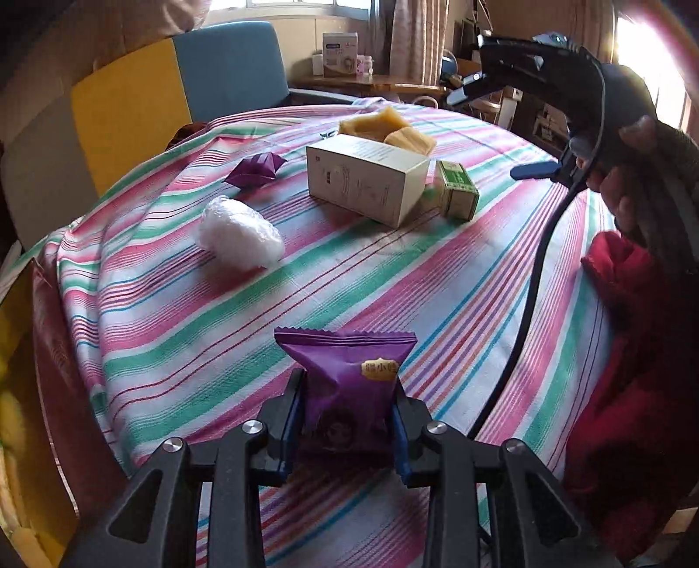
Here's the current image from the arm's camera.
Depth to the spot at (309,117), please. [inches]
16.9 inches
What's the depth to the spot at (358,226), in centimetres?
20.5 centimetres
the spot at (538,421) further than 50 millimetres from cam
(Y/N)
Y
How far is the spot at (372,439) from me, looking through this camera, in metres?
0.092 metres
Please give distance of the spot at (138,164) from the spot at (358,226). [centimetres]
83.0 centimetres
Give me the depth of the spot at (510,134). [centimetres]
49.2 centimetres
